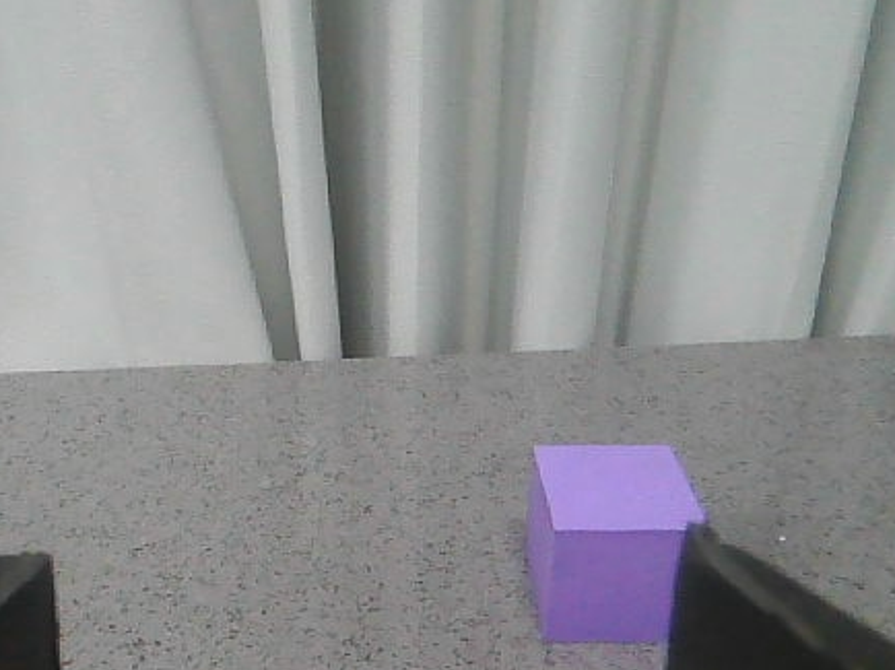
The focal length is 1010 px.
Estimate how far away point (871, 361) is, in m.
0.63
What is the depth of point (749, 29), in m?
0.57
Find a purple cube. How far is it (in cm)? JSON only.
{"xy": [615, 508], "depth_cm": 40.7}
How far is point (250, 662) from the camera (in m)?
0.42
